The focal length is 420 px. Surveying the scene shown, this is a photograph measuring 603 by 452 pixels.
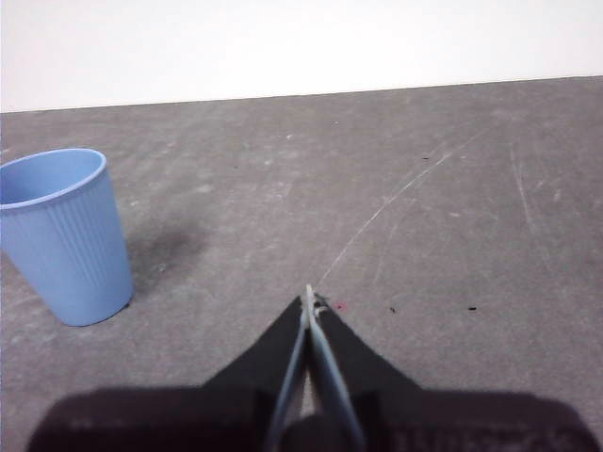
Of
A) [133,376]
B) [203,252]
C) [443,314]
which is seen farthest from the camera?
[203,252]

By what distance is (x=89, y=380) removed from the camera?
265mm

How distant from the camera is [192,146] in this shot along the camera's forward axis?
0.58 meters

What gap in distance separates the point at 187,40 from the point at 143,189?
0.34 metres

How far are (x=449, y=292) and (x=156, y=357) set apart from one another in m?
0.20

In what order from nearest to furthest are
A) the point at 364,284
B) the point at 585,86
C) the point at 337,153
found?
the point at 364,284
the point at 337,153
the point at 585,86

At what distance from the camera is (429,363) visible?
0.25 m

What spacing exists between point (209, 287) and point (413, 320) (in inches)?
6.07

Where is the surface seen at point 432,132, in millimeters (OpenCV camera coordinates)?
(159, -119, 547)

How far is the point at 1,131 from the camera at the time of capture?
2.310 feet

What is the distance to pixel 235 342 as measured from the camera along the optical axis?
0.922 ft

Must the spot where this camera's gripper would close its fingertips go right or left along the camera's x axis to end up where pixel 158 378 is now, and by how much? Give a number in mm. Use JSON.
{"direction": "left", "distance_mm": 92}

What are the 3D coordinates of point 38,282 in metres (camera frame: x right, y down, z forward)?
(-0.177, 0.038, 0.278)

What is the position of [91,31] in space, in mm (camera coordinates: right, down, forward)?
(-356, -317, 700)

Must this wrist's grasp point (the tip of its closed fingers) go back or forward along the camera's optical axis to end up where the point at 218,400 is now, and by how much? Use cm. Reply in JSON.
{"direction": "back", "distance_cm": 7.8}

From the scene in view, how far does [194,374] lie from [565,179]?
0.38m

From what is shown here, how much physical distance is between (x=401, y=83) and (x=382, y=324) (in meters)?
0.53

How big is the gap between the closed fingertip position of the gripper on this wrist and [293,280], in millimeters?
197

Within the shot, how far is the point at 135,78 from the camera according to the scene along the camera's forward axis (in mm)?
739

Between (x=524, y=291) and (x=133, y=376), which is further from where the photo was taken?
(x=524, y=291)

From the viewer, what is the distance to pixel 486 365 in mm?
249

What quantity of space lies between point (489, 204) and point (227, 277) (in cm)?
24.5

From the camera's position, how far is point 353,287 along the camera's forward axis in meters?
0.32

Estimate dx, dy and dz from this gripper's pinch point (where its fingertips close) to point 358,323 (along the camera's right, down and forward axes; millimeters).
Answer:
(33, 41, 152)

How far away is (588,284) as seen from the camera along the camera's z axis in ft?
0.97

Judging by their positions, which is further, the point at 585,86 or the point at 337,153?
the point at 585,86
